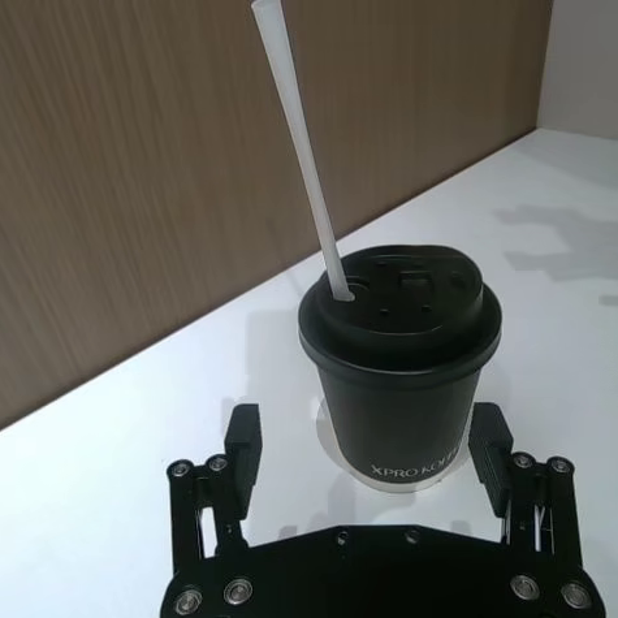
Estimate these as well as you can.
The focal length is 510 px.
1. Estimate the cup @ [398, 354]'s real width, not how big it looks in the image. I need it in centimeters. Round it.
About 8 cm, judging by the image.
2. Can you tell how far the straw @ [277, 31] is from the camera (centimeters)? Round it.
Roughly 14 cm from the viewpoint.
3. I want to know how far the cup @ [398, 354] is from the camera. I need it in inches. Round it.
Close to 8 in.
